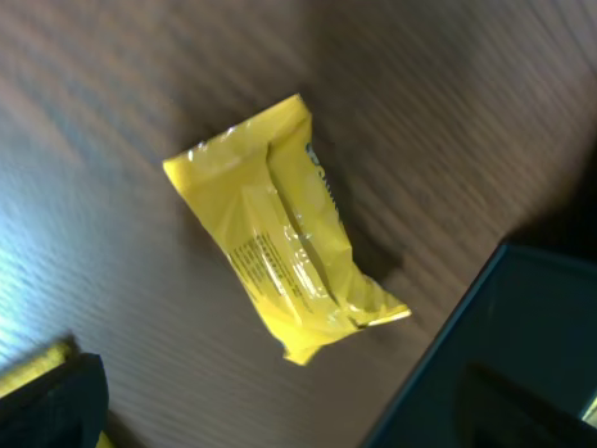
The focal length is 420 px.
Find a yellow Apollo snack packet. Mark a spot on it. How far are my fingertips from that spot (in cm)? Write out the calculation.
Where the fingertips would meet: at (272, 377), depth ≈ 9.5 cm
Yellow Apollo snack packet: at (249, 180), depth ≈ 16.0 cm
Ahead = object depth − fingertip depth = 16.0 − 9.5 = 6.5 cm
Right of the fingertips ≈ -0.9 cm
Down from the fingertips ≈ -5.3 cm
Distance = √(ahead² + right² + down²) = √(6.5² + (-0.9)² + (-5.3)²) = 8.4 cm
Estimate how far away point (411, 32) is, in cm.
20.0
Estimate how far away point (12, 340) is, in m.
0.172
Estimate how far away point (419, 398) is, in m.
0.228
